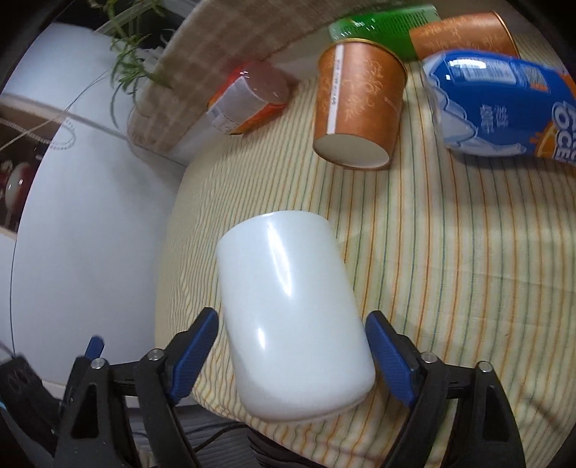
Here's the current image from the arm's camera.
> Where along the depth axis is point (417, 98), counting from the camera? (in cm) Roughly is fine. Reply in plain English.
The distance between the lens and point (417, 98) is 13 centimeters.
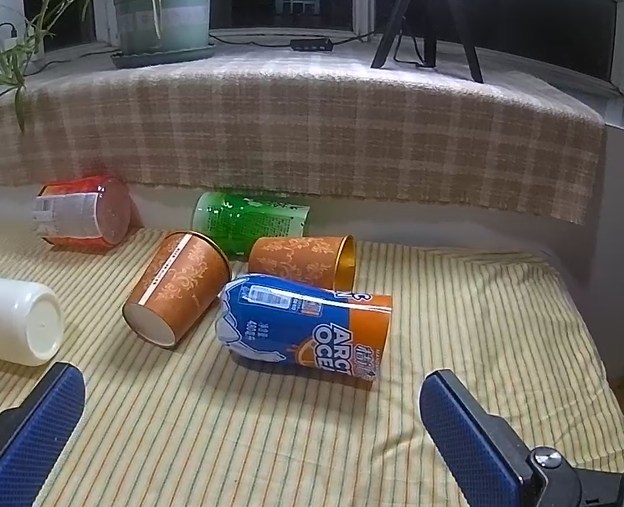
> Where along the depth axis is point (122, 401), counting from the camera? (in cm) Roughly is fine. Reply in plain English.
The distance between the lens and point (122, 401) is 27 centimeters.
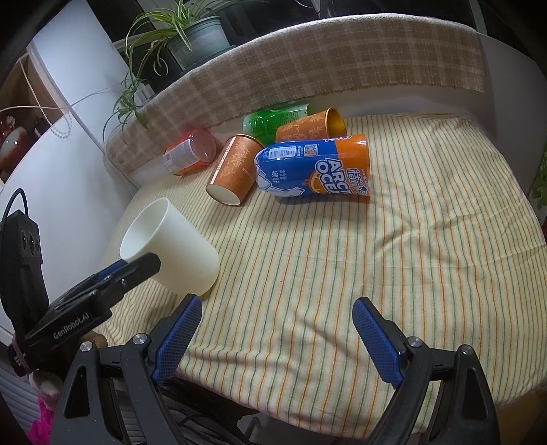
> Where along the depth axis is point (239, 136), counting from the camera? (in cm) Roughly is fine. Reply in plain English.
The distance between the lens and point (239, 136) is 27 centimeters.
